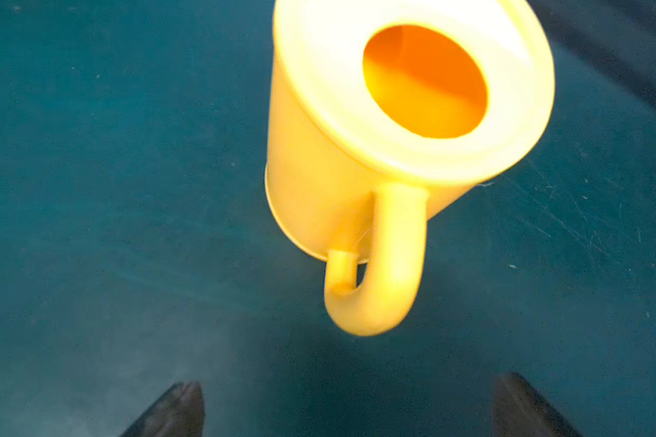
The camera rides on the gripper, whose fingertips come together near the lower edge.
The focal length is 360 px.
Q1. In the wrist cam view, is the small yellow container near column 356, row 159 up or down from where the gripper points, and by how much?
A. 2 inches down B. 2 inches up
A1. B

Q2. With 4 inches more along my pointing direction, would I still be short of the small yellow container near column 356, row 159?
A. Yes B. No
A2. B

